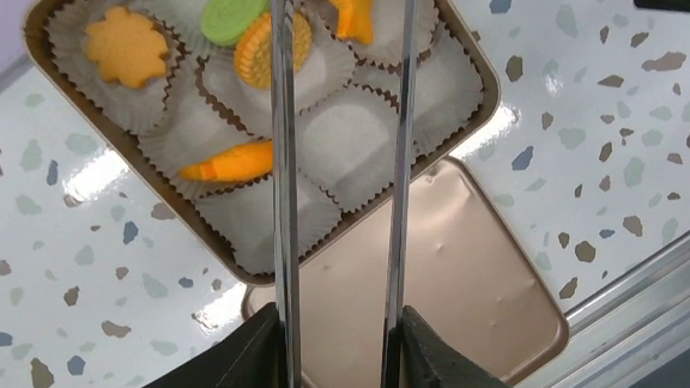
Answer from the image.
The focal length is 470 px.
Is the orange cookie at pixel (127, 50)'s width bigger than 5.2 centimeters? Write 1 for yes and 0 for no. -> 0
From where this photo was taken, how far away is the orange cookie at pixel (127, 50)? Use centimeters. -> 26.4 centimeters
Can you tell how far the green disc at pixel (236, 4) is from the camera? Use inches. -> 10.0 inches
